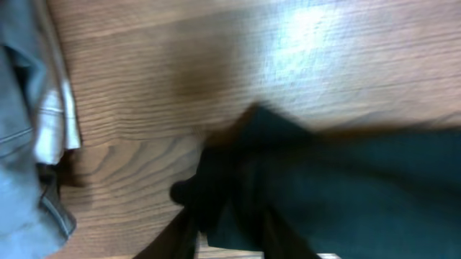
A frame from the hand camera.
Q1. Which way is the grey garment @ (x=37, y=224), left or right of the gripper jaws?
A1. Left, I think.

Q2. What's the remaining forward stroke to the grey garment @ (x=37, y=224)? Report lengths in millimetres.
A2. 47 millimetres ahead.

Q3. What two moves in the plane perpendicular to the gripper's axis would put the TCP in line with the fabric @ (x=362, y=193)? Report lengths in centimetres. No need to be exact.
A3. The gripper should go 10 centimetres to the right and 5 centimetres down.

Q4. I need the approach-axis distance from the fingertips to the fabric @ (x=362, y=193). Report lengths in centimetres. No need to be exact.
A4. Roughly 7 centimetres ahead of the tips.

